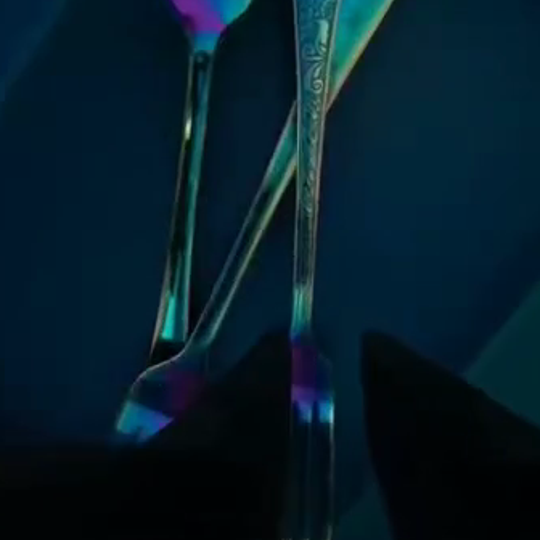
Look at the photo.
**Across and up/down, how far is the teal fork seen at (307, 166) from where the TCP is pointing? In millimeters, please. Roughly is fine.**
6 millimeters left; 31 millimeters up

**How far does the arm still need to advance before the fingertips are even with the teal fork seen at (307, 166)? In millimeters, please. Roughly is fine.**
54 millimeters

